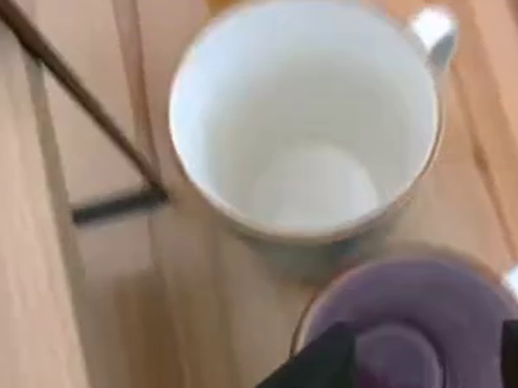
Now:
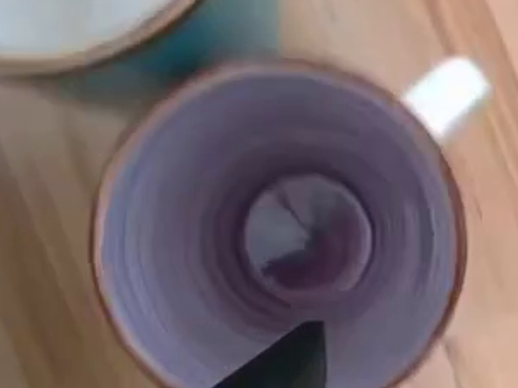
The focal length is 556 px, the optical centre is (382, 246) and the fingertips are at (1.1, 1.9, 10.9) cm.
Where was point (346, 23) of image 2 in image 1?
[433, 218]
